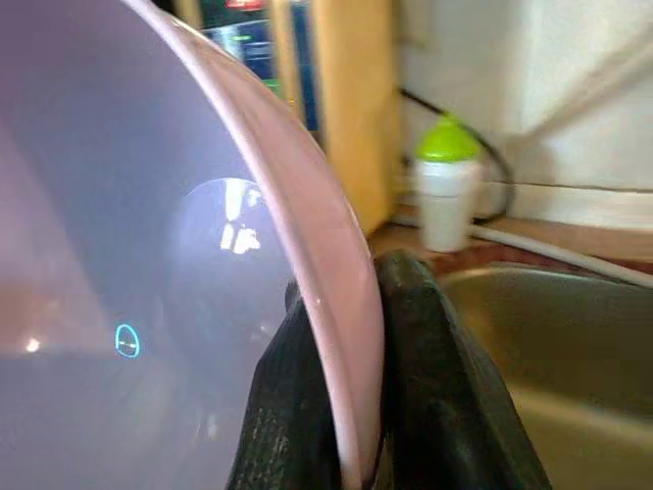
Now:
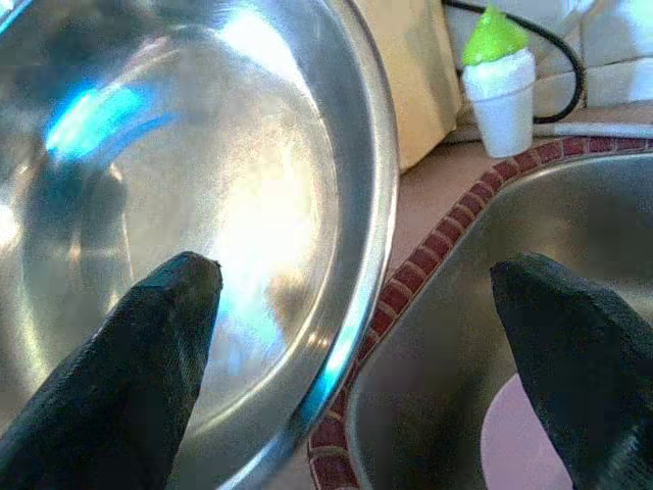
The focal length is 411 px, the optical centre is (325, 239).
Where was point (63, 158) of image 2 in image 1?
out of view
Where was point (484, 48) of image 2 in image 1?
[439, 148]
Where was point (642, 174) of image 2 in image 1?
[556, 291]
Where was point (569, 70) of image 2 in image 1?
[500, 181]
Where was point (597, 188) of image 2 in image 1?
[518, 296]
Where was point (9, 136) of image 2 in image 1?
out of view
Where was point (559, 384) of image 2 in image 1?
on the gripper
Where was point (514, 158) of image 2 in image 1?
[450, 254]
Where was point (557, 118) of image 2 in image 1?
[485, 221]
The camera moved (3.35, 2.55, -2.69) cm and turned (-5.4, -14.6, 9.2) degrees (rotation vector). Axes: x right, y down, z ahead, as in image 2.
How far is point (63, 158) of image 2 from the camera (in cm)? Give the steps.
In image 1: out of view, so can't triangulate
Depth by eye ≈ 16.1 cm
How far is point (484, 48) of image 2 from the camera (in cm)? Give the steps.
In image 1: (439, 148)
Lens distortion: small
Corrected for the turn = (439, 148) rotated by (5.4, 14.6, -9.2) degrees = (546, 65)
Disparity in x = 546 - 484 = 62 px
Pixels from centre = 546 - 325 = 221 px
Depth = (focal length × move right - pixels from centre × move ahead) / disparity = (411 × 3.35 - 221 × (-2.69)) / 62 = (1376.85 - (-594.49)) / 62 = 1971.34 / 62 = 31.8 cm
